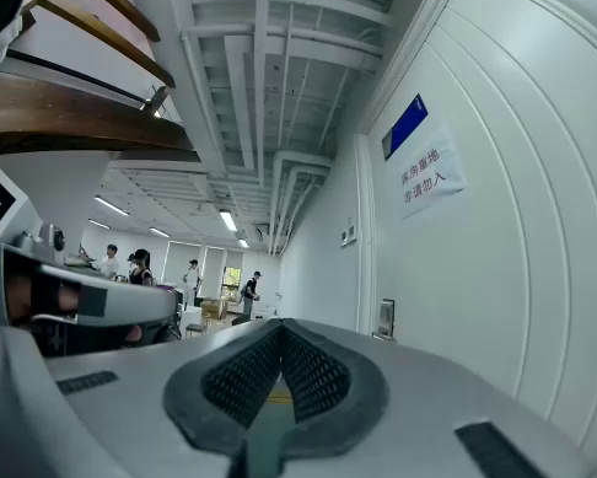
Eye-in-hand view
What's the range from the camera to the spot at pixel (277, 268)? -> 411.9 cm.
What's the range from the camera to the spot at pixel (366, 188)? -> 89.5 cm.
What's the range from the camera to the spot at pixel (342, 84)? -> 95.9 cm.
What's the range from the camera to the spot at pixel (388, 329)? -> 59.7 cm.
